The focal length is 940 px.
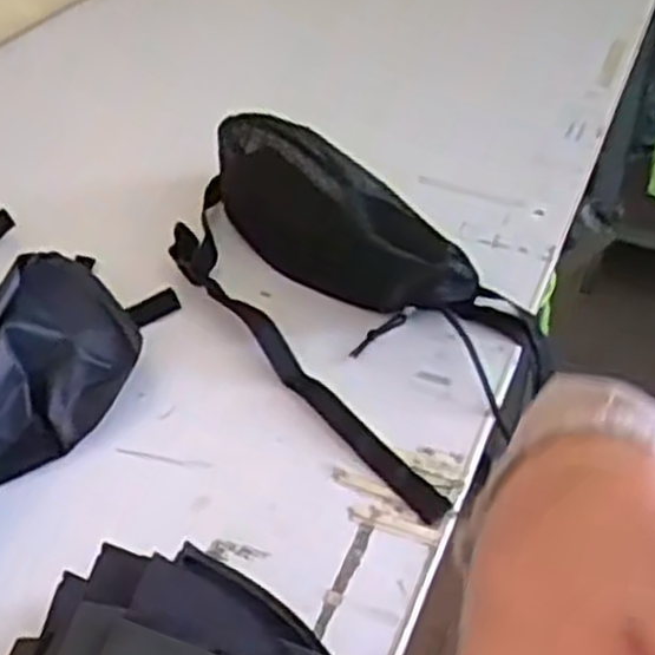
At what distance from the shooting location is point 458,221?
35.77 inches

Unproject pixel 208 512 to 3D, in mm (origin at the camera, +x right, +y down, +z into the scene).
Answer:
(-86, 134, 668)

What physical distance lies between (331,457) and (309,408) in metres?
0.049

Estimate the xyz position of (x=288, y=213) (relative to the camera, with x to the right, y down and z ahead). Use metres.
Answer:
(-0.034, -0.098, 0.831)

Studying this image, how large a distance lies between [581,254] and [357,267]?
0.719 meters

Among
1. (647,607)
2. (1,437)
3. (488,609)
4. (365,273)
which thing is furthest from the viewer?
(365,273)

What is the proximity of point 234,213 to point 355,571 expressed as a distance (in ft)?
1.211

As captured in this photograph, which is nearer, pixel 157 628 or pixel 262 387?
pixel 157 628

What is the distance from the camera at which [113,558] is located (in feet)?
1.732

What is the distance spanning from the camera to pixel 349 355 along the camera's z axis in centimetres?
77.9

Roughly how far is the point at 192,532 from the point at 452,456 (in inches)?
7.94

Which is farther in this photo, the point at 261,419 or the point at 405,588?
the point at 261,419

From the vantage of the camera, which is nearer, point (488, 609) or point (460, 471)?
point (488, 609)

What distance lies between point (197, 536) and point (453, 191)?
0.442m

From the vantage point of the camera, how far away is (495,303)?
81.4cm

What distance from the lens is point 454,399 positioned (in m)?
0.746

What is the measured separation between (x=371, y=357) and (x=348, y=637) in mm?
251

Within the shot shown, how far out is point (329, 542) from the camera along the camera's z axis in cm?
65.9

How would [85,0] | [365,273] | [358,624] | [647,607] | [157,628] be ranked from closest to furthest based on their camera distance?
[647,607] < [157,628] < [358,624] < [365,273] < [85,0]

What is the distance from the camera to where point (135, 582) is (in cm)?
52.2

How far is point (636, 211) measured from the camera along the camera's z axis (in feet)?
5.395

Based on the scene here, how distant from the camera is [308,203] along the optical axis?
0.820 meters

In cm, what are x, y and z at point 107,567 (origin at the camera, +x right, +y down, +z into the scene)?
(-12.5, 13.6, 52.4)
